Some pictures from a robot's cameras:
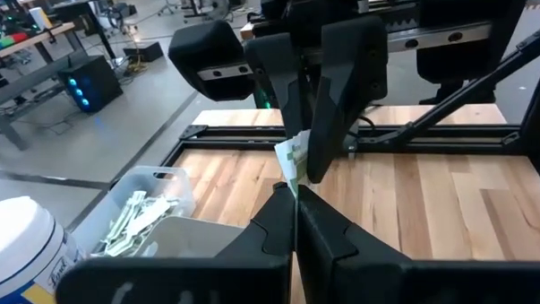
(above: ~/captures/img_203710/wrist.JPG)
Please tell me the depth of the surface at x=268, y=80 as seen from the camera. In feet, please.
0.6 feet.
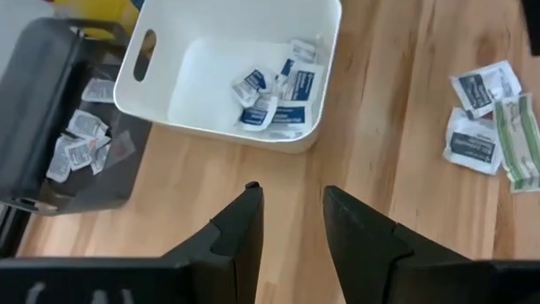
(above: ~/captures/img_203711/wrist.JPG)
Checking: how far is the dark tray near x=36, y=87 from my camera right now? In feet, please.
1.1 feet.
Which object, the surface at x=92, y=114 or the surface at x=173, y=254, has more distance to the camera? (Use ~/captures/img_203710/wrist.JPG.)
The surface at x=92, y=114.
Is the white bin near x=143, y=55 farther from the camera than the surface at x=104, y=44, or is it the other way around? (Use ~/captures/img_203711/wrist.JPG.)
The surface at x=104, y=44.
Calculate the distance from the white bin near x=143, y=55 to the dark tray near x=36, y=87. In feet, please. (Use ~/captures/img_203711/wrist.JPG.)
0.5 feet.
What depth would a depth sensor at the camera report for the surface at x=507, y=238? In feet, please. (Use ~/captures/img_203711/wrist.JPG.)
0.8 feet.
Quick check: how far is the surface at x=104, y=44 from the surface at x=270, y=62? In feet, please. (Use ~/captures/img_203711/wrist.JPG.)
0.7 feet.
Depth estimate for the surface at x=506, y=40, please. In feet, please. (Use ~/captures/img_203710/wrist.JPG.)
0.5 feet.
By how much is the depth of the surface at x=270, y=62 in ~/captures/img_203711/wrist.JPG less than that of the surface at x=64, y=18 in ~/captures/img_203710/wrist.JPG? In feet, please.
10.1 feet.
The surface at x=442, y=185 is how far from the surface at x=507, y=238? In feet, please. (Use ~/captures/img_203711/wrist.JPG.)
0.2 feet.
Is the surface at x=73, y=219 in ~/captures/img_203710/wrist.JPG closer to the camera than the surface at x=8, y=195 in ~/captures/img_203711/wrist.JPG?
No.
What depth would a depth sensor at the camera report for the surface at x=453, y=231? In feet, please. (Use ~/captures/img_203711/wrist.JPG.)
0.8 feet.
